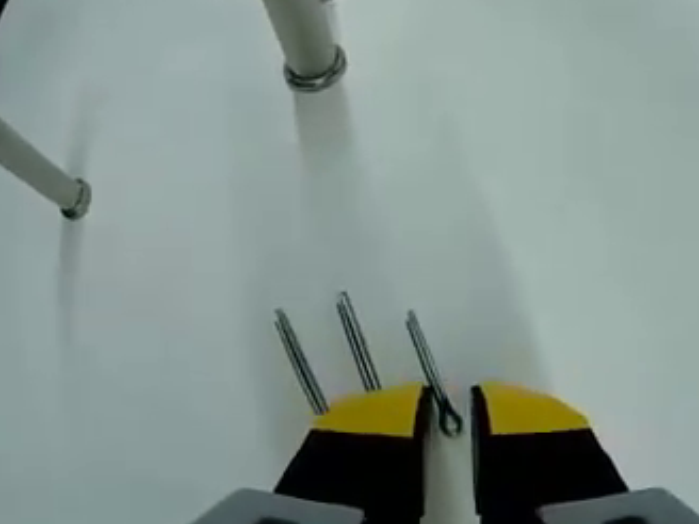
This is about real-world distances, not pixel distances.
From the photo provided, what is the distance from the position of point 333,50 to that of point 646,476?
0.185 m

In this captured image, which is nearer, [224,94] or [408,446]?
[408,446]

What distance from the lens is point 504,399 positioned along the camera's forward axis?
10.2 cm

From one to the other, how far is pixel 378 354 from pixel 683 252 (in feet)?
0.350

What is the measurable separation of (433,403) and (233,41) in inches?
6.77

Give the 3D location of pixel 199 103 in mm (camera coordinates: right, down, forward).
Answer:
(-66, -65, 178)

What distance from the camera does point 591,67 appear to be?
14.9 cm

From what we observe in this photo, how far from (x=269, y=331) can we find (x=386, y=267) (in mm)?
43

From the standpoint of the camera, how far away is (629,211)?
5.14 inches

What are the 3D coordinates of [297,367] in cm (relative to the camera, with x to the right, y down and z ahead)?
(-1.7, 3.3, 13.8)

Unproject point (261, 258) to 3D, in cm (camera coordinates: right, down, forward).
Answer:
(-3.0, -0.1, 15.1)

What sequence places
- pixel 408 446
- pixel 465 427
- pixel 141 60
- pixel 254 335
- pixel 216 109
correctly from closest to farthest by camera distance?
pixel 408 446 < pixel 465 427 < pixel 254 335 < pixel 216 109 < pixel 141 60

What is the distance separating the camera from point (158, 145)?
0.175 meters

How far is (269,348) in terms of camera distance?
141 mm

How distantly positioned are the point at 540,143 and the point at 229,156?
115 millimetres

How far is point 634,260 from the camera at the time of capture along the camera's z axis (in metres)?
0.126

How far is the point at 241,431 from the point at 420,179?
4.01 inches

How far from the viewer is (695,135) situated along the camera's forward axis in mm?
132

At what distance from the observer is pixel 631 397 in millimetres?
114

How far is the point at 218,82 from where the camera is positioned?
17.9cm

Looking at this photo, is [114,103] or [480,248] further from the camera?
[114,103]

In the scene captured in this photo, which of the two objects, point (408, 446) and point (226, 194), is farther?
point (226, 194)

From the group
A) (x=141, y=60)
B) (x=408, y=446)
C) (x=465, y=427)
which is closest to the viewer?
(x=408, y=446)
